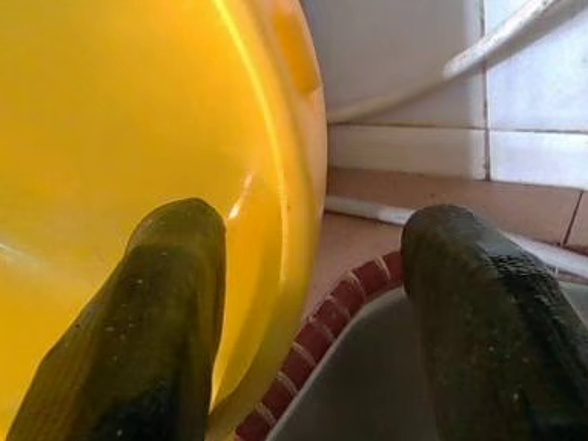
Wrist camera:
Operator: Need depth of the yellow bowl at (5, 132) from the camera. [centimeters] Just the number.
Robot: 13.6
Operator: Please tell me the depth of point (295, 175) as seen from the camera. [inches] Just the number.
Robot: 3.0
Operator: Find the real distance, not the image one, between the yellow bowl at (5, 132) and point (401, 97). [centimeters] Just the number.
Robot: 30.9
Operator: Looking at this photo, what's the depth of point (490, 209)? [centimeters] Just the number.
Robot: 37.8
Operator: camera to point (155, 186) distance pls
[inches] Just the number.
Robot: 5.0
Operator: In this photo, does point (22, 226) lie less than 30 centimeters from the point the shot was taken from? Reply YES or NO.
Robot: YES.
